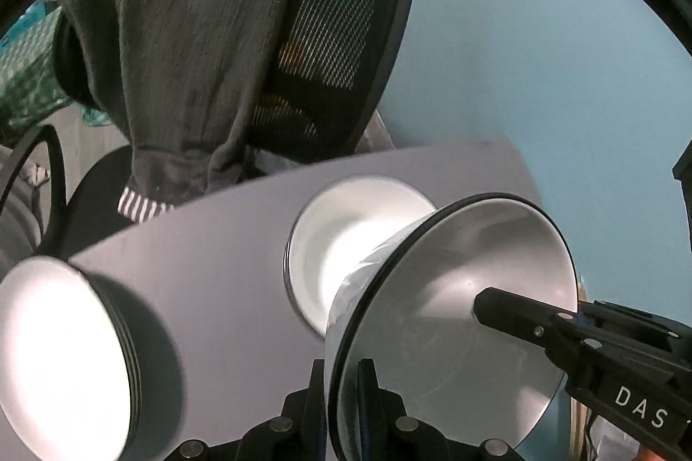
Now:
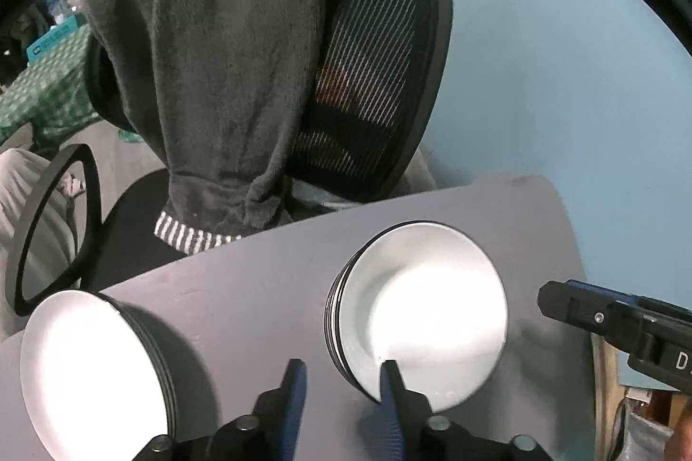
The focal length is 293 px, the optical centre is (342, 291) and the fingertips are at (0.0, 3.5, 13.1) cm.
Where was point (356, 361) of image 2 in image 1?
[308, 307]
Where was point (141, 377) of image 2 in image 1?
[103, 345]
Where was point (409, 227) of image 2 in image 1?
[362, 182]
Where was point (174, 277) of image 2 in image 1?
[137, 241]
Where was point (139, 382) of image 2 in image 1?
[105, 350]
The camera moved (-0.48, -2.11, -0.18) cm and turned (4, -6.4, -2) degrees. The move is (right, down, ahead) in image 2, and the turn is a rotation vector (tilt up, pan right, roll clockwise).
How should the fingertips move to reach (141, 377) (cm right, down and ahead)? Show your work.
Same point in image 1: (103, 345)
Lens distortion: too large to triangulate
Estimated depth ≈ 18.6 cm
Right of the camera ≈ -16.0 cm
Down from the camera ≈ 6.8 cm
Offset = (right, down, depth) - fingertips = (-16.0, 6.8, 18.6) - (0.0, 3.5, 13.1) = (-16.0, 3.3, 5.5) cm
Is that point where the fingertips would close? no
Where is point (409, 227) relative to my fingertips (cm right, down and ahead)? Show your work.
Same point in image 1: (362, 182)
Lens distortion: too large to triangulate
Estimated depth ≈ 16.1 cm
Right of the camera ≈ 3.9 cm
Down from the camera ≈ -3.6 cm
Offset = (right, down, depth) - fingertips = (3.9, -3.6, 16.1) - (0.0, 3.5, 13.1) = (3.9, -7.1, 3.0) cm
Is that point where the fingertips would close? no
